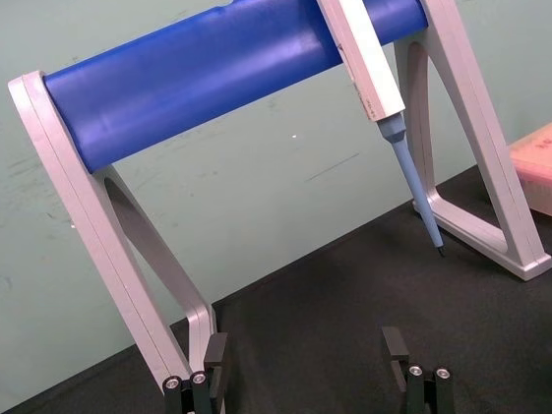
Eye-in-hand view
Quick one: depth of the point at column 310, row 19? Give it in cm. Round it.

26 cm

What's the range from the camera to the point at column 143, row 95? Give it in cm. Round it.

26 cm

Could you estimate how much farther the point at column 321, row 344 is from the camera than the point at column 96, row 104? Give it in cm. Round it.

5 cm

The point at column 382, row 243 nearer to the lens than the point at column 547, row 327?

no

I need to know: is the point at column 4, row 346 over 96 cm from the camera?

no

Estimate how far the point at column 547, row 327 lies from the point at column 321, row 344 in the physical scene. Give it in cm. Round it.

16 cm

